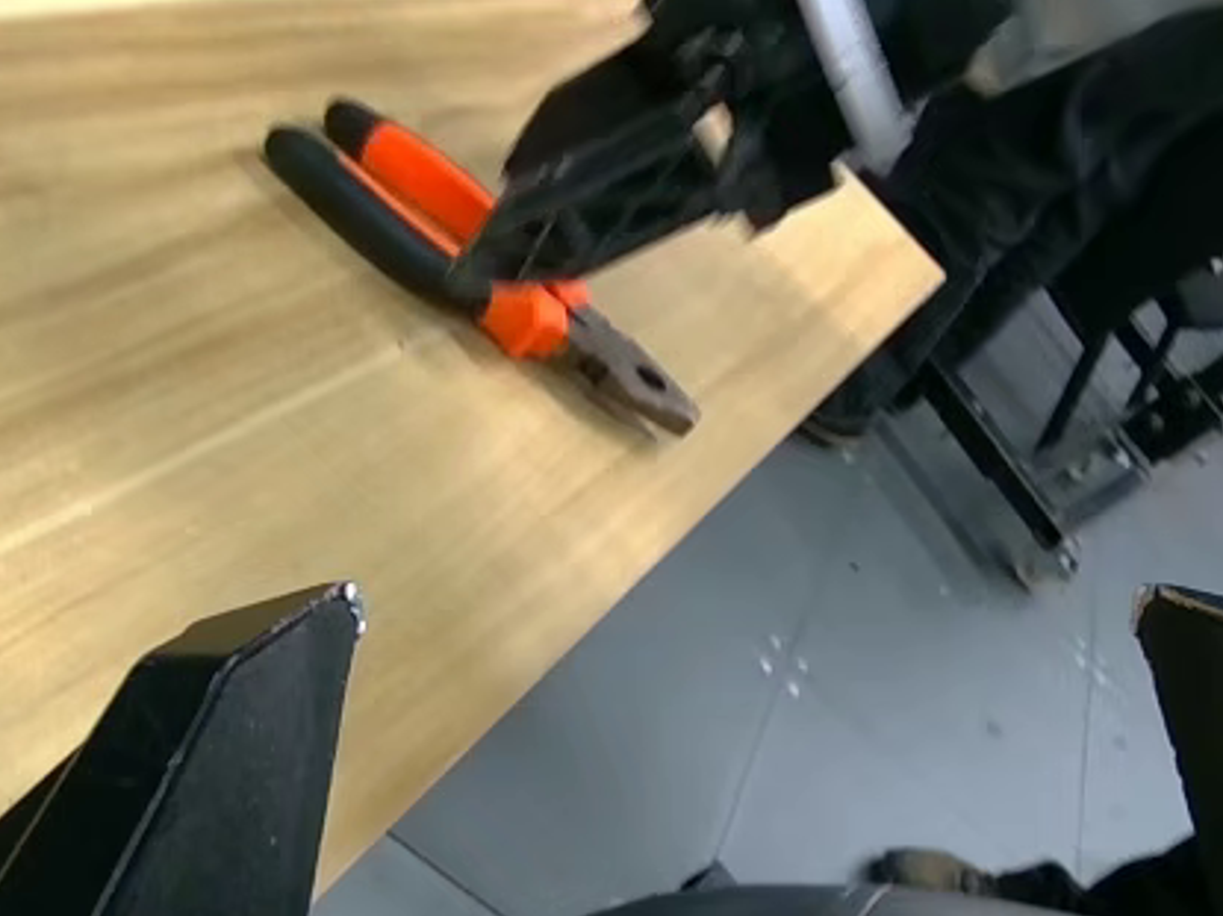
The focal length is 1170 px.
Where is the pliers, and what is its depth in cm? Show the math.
Location: (399, 201)
Edges: (299, 128), (693, 423)
Span in the image = sqrt((693 - 299)^2 + (423 - 128)^2) = 492 px
Physical span: about 14.5 cm
Depth = focal length * physical span / span in the image = 1170 * 14.5 / 492 = 34.5 cm
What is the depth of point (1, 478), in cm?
23.6
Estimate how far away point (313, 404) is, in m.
0.30
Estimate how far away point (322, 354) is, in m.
0.31
